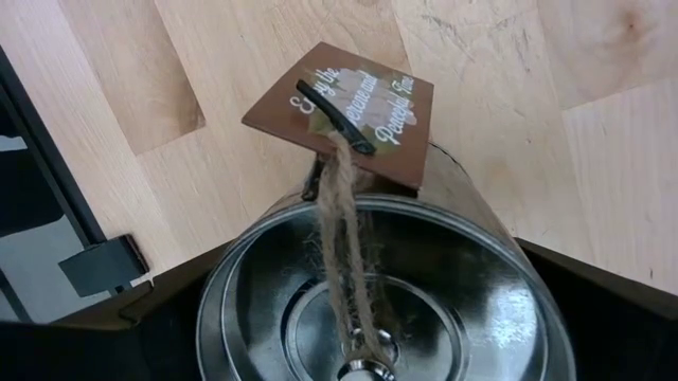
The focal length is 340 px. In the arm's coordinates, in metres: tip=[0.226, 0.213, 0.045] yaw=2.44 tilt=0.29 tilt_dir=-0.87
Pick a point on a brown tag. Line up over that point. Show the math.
Brown tag: at (344, 101)
Where the gripper would land: (374, 252)
Gap right in the picture ≈ -0.007 m
Gap up in the picture ≈ 0.047 m
Picture right, in the arm's axes = (cos(yaw), sin(yaw)) = (cos(2.44), sin(2.44)) = (-0.764, 0.645)
Picture up, in the arm's axes = (-sin(yaw), cos(yaw)) = (-0.645, -0.764)
Move = gap right × picture right + gap up × picture up = -0.007 × (-0.764, 0.645) + 0.047 × (-0.645, -0.764) = (-0.025, -0.040) m
New position = tip + move = (0.226, 0.213) + (-0.025, -0.040) = (0.201, 0.173) m
Length of the move = √((-0.025)² + (-0.040)²) = 0.047 m
Already lined up (within 0.02 m)? 0.047 ≥ 0.02, so no
